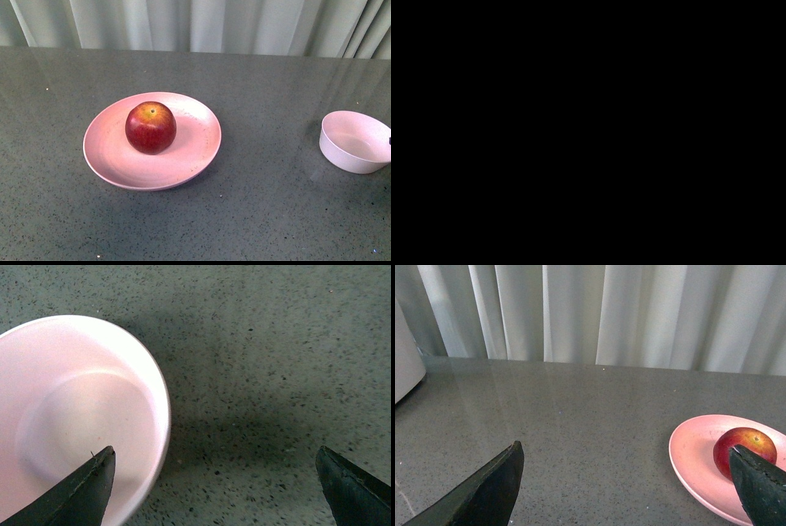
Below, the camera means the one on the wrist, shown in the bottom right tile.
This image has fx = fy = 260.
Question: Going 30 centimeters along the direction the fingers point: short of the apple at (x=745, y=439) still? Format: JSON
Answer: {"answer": false}

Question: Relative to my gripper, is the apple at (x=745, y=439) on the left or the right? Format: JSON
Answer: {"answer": "right"}

